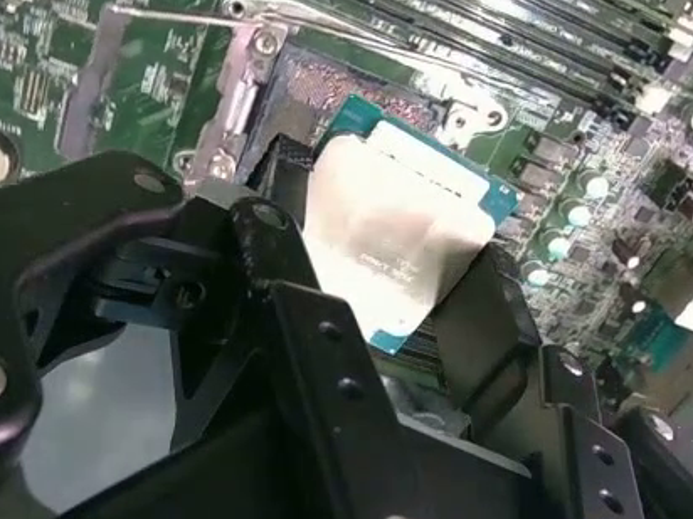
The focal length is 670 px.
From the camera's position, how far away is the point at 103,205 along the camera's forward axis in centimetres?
9.6

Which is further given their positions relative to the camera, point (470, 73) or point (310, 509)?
point (470, 73)

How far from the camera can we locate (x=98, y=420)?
0.706 ft

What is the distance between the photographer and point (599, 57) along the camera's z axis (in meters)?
0.225

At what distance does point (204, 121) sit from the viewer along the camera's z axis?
23.3 cm

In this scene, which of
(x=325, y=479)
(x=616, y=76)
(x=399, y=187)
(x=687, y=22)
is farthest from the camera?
(x=616, y=76)

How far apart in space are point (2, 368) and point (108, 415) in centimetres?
16.5

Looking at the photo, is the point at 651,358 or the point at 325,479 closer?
the point at 325,479

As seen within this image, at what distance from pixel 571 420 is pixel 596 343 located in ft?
0.668

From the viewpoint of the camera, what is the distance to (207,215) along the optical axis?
0.117 metres

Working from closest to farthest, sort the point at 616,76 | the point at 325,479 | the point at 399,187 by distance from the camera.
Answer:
the point at 325,479 → the point at 399,187 → the point at 616,76

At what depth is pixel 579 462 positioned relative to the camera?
92 mm

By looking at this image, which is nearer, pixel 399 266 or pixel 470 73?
pixel 399 266

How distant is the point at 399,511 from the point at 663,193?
219mm

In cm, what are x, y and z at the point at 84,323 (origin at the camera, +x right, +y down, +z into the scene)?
(-3.9, 1.0, 9.9)

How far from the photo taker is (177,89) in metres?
0.227

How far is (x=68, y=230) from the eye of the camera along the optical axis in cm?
8.8

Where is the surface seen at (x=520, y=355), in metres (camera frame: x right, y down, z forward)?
(0.034, 0.019, 0.129)

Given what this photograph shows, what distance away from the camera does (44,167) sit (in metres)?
0.239

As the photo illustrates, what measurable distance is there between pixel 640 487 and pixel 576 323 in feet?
0.598

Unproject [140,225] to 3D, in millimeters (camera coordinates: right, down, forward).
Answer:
(-31, -5, 99)

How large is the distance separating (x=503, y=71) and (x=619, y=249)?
87mm

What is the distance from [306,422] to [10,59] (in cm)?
20.0
